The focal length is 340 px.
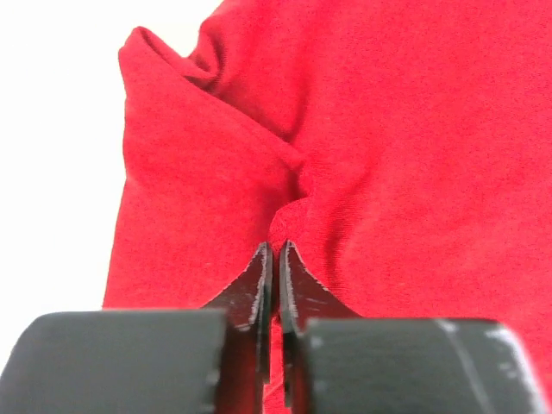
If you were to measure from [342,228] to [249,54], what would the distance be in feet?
0.301

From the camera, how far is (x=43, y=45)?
0.155 meters

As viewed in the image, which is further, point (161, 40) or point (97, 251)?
point (97, 251)

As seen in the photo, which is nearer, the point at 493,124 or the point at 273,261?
the point at 273,261

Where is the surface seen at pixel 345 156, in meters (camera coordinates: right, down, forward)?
(0.030, -0.024, 0.160)

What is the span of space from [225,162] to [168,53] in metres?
0.051

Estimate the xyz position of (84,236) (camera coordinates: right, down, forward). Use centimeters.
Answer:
(-10.2, 1.5, 17.4)

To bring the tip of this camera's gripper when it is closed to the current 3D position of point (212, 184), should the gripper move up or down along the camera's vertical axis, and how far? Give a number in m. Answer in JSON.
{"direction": "up", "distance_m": 0.030}

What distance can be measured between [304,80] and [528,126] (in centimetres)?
11.1

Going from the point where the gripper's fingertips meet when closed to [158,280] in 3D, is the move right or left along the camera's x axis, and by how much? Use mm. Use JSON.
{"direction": "left", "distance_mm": 61}

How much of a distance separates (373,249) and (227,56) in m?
0.113

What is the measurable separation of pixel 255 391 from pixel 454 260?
0.477ft

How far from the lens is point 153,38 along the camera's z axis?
5.43 inches

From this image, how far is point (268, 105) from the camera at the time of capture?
15.7 cm

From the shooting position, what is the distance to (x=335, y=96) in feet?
0.503

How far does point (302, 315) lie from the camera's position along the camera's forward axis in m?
0.073

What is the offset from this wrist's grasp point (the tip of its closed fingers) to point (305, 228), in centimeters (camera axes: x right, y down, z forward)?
(1.4, -0.8, 1.6)

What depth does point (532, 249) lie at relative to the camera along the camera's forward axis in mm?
175

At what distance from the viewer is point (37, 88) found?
0.159 meters

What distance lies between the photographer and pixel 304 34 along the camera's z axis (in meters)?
0.149

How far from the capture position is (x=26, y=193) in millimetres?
170

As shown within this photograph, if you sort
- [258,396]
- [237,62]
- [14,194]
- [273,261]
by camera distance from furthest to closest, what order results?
1. [14,194]
2. [237,62]
3. [273,261]
4. [258,396]

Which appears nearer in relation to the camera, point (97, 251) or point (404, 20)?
point (404, 20)

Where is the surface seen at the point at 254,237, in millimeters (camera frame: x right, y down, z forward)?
(-13, 14, 167)

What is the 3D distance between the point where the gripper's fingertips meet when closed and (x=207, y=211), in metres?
0.041

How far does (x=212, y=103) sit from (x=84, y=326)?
12.4 centimetres

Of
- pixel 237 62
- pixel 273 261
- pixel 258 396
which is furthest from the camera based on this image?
pixel 237 62
